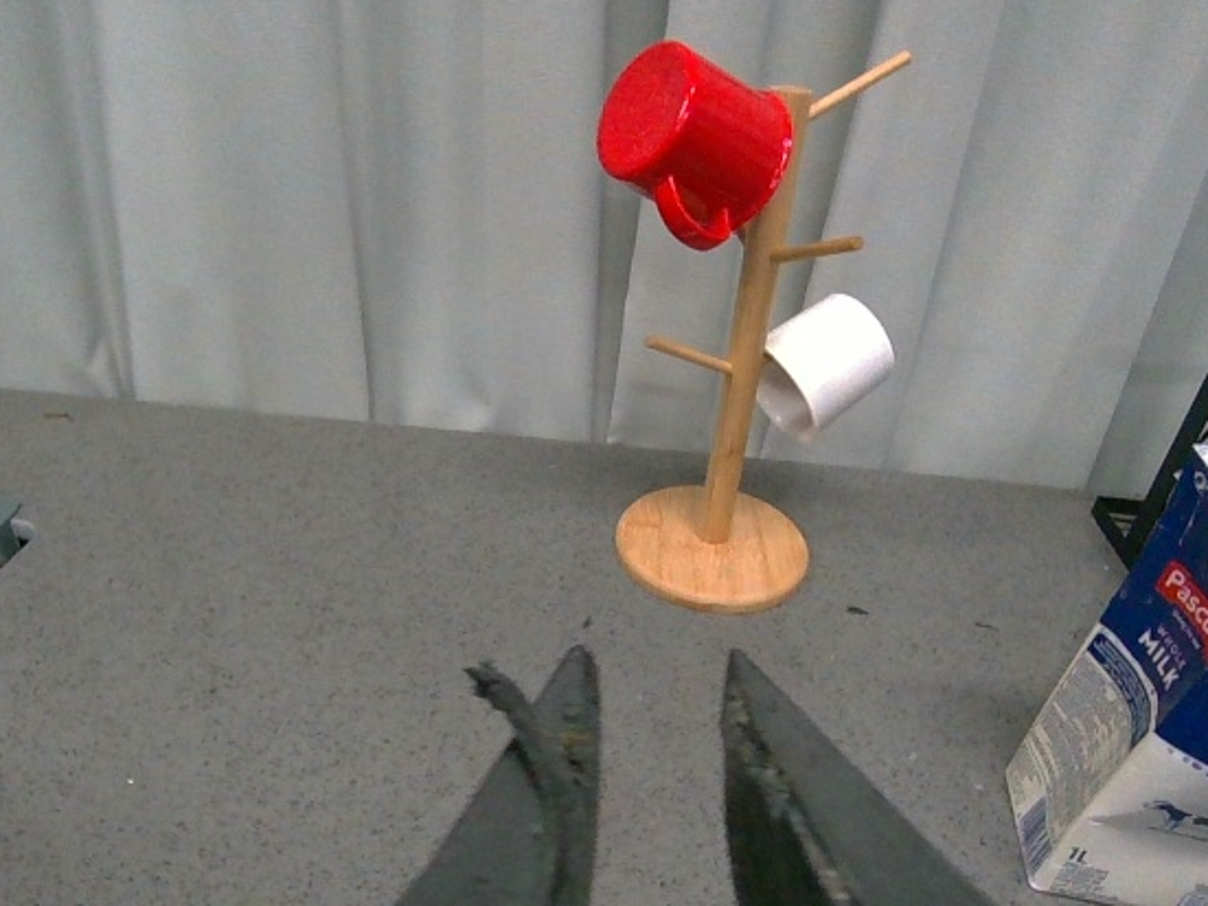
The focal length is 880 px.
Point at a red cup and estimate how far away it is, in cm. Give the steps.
Position in the image: (696, 139)
Edges: (626, 71), (767, 203)
Size in pixels = √((767 − 626)² + (203 − 71)²) = 193 px
Actual size ≈ 9.4 cm
Depth = focal length × actual size ÷ size in pixels = 880 × 9.4 ÷ 193 = 42.9 cm
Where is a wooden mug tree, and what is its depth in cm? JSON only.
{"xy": [707, 547], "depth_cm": 58.7}
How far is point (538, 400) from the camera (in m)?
0.707
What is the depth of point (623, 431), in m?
0.712
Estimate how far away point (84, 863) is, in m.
0.384
